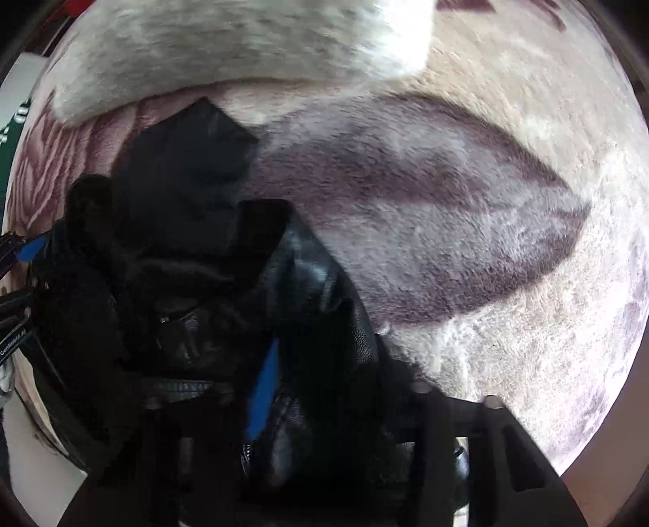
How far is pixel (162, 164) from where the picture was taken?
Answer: 8.8 cm
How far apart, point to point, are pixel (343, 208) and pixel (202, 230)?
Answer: 5.9 cm
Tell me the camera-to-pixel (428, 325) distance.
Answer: 9.2 cm
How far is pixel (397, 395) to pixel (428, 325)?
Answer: 3.1 cm
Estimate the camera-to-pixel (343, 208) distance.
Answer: 8.6 cm
